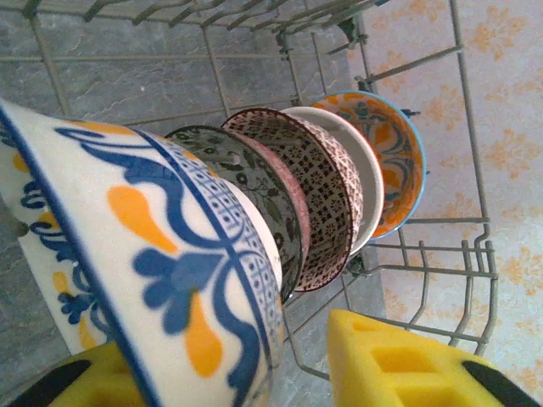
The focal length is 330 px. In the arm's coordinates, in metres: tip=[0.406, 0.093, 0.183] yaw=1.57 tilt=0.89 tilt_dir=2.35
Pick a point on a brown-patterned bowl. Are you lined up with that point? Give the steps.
Brown-patterned bowl: at (325, 171)
Spot straight below the gripper: (108, 277)
Offset right in the picture: about 0.066 m
Offset up in the picture: about 0.059 m
Picture right, in the arm's axes = (cos(yaw), sin(yaw)) = (cos(1.57), sin(1.57)) = (0.001, 1.000)
Picture up, in the arm's axes = (-sin(yaw), cos(yaw)) = (-1.000, 0.001)
Move = offset right * picture right + offset up * picture up = 0.066 * (0.001, 1.000) + 0.059 * (-1.000, 0.001) = (-0.059, 0.066) m
Target = tip + move = (0.406, 0.093) + (-0.059, 0.066) = (0.347, 0.159) m
Length of the move = sqrt((-0.059)^2 + 0.066^2) = 0.089 m
Lined up (within 0.02 m)? 0.089 >= 0.02, so no
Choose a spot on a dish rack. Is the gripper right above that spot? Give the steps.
Dish rack: at (311, 19)
Spot straight below the gripper: (108, 277)
Offset right in the picture: about 0.123 m
Offset up in the picture: about 0.205 m
Picture right, in the arm's axes = (cos(yaw), sin(yaw)) = (cos(1.57), sin(1.57)) = (0.001, 1.000)
Picture up, in the arm's axes = (-sin(yaw), cos(yaw)) = (-1.000, 0.001)
Move = offset right * picture right + offset up * picture up = 0.123 * (0.001, 1.000) + 0.205 * (-1.000, 0.001) = (-0.205, 0.123) m
Target = tip + move = (0.406, 0.093) + (-0.205, 0.123) = (0.201, 0.216) m
Length of the move = sqrt((-0.205)^2 + 0.123^2) = 0.239 m
Lined up (within 0.02 m)? 0.239 >= 0.02, so no
